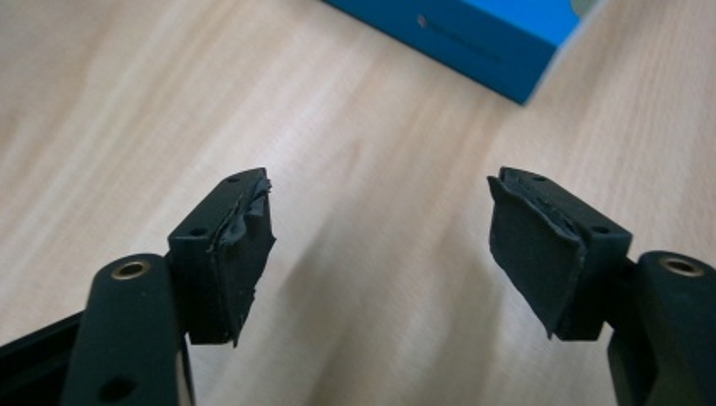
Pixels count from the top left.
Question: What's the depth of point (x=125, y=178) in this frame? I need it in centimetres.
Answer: 13.0 centimetres.

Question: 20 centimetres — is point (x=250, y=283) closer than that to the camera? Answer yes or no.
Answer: Yes.

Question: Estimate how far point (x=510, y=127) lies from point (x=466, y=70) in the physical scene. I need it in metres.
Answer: 0.028 metres.

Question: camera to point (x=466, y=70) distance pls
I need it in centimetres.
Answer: 13.8 centimetres.

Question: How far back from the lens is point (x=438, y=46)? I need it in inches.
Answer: 5.5 inches.

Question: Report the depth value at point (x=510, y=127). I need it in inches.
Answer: 5.2 inches.

